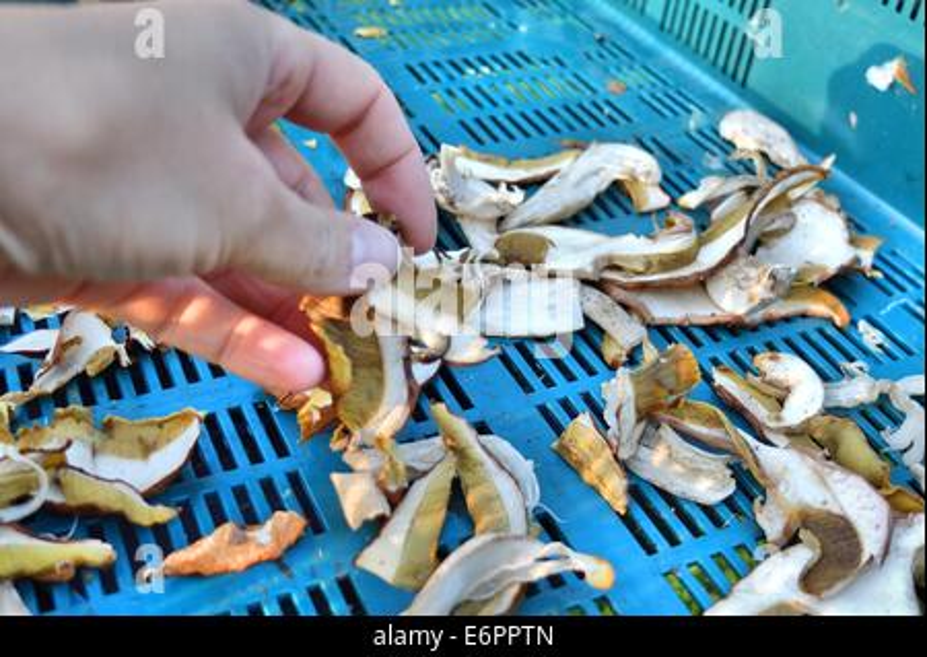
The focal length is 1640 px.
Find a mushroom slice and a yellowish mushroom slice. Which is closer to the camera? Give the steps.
Mushroom slice: pixel (730, 231), depth ≈ 55.7 cm
Yellowish mushroom slice: pixel (501, 571), depth ≈ 44.2 cm
Depths: 44.2 < 55.7
Closer: yellowish mushroom slice
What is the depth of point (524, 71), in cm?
68.9
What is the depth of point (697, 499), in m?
0.479
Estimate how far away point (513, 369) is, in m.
0.523
